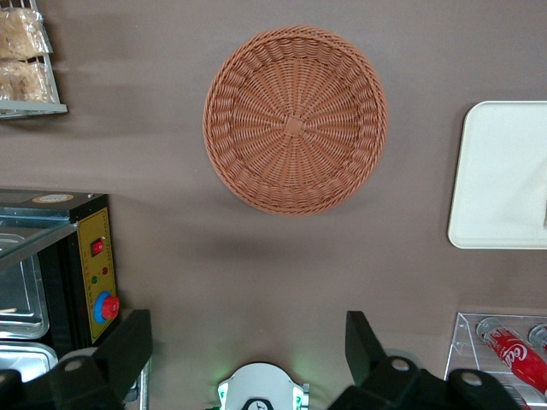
The true width of the basket is 11in.
